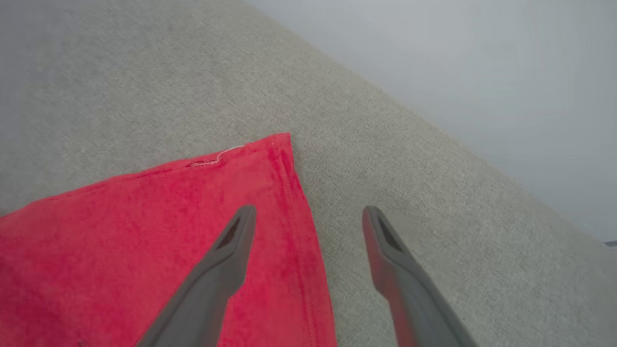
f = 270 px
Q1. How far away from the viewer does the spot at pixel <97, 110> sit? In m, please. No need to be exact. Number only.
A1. 0.22

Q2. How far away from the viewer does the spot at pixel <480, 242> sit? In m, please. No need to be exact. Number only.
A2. 0.20

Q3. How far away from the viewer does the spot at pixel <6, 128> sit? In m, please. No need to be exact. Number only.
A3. 0.22

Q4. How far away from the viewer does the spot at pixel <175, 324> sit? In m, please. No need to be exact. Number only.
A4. 0.06

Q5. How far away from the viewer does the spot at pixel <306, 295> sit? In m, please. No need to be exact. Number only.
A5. 0.17

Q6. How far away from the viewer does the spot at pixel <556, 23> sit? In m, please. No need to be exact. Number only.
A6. 0.25

